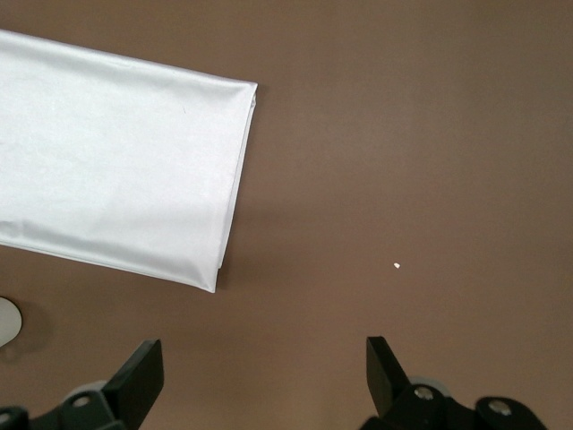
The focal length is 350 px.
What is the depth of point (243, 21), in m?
0.550
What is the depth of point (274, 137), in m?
0.572
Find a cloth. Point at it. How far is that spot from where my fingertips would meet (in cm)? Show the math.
Where the fingertips would meet: at (265, 342), depth ≈ 16.4 cm
Cloth: at (122, 148), depth ≈ 57.3 cm
Ahead = object depth - fingertip depth = 57.3 - 16.4 = 40.9 cm
Right of the fingertips ≈ -26.6 cm
Down from the fingertips ≈ -17.3 cm
Total distance = sqrt(ahead^2 + right^2 + down^2) = sqrt(40.9^2 + (-26.6)^2 + (-17.3)^2) = 51.8 cm
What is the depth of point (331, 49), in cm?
55.4
